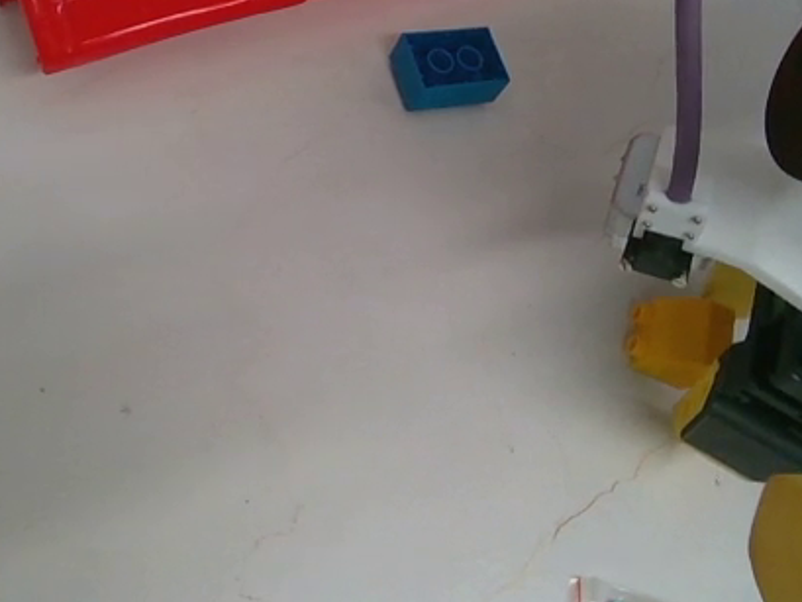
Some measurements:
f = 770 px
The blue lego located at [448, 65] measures 0.04 m across.
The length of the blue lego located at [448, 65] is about 0.05 m.
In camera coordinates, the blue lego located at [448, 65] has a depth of 0.36 m.
